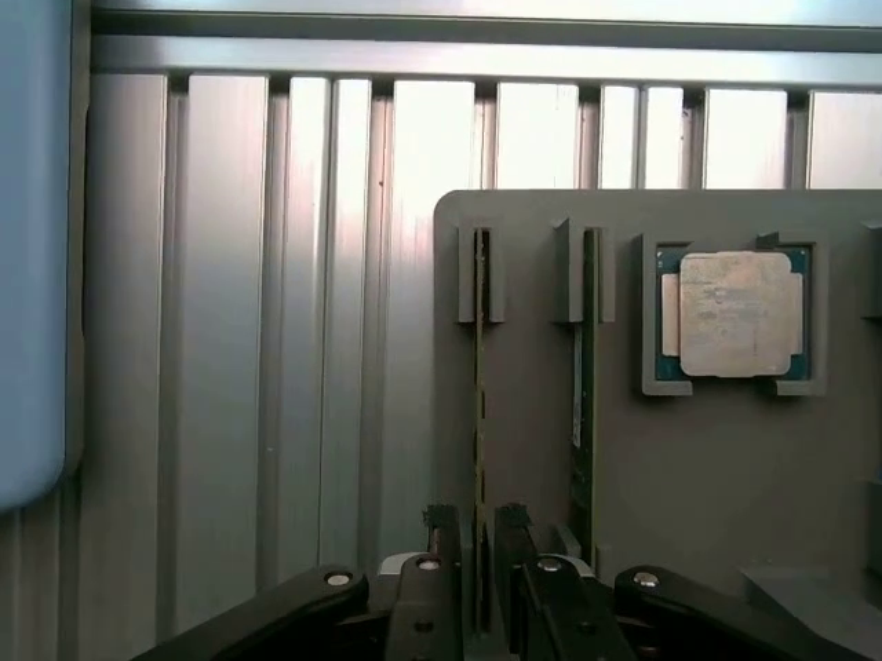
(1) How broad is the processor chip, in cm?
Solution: About 4.2 cm
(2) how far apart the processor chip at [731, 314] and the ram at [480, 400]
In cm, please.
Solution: About 9.2 cm
